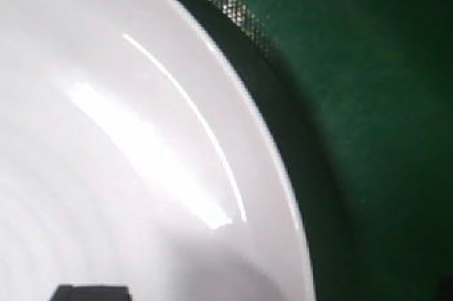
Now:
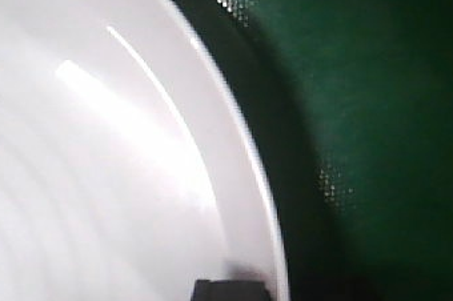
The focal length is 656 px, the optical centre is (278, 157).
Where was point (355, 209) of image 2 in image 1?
[368, 218]
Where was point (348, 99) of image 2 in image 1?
[361, 119]
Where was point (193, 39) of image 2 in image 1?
[228, 68]
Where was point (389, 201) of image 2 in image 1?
[399, 210]
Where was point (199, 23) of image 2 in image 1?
[230, 54]
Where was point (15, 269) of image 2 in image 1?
[65, 274]
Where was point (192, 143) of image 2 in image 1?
[224, 159]
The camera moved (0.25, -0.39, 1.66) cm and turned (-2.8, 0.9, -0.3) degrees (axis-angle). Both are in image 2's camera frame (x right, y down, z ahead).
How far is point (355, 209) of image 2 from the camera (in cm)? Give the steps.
In image 1: (368, 218)
Lens distortion: small
Without the rotation = (368, 218) rotated by (2.8, -0.9, 0.3) degrees = (357, 186)
Shift in y = 186 - 209 = -23 px
Pixels from centre = 186 - 157 = 29 px
Depth = (focal length * move down - pixels from centre * move ahead) / shift = (656 * (-0.39) - 29 * 1.66) / (-23) = (-255.84 - 48.14) / (-23) = -303.98 / (-23) = 13.2 cm
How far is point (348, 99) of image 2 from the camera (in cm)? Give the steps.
In image 1: (361, 119)
Lens distortion: small
Without the rotation = (361, 119) rotated by (2.8, -0.9, 0.3) degrees = (351, 87)
Shift in y = 87 - 99 = -12 px
Pixels from centre = 87 - 157 = -70 px
Depth = (focal length * move down - pixels from centre * move ahead) / shift = (656 * (-0.39) - (-70) * 1.66) / (-12) = (-255.84 - (-116.2)) / (-12) = -139.64 / (-12) = 11.6 cm
